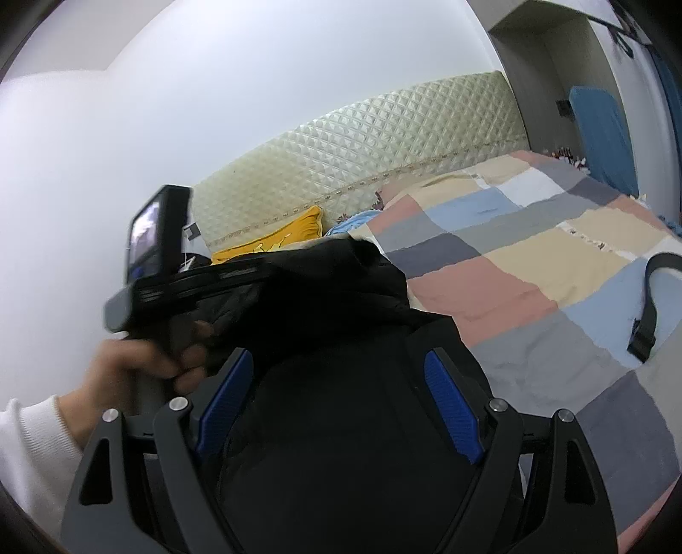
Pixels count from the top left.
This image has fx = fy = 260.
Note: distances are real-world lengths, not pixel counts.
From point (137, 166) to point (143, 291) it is 184.7 cm.
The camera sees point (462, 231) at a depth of 62.2 cm.
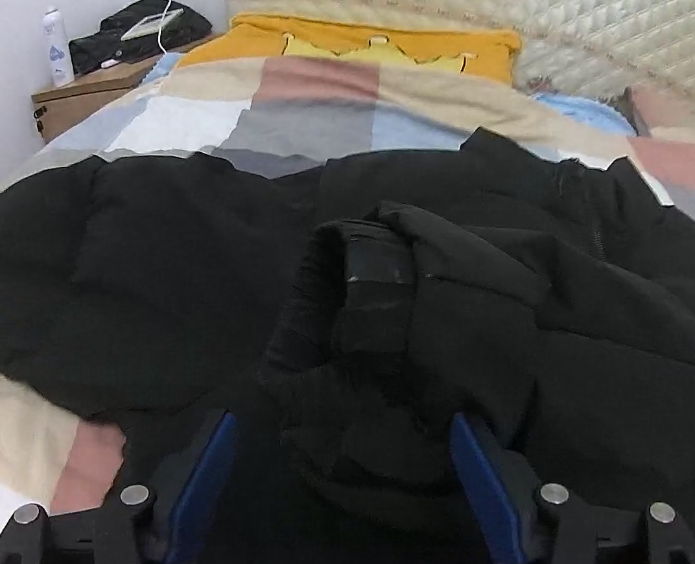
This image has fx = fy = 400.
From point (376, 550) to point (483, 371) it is 8.7 cm.
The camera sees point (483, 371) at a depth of 11.2 cm.
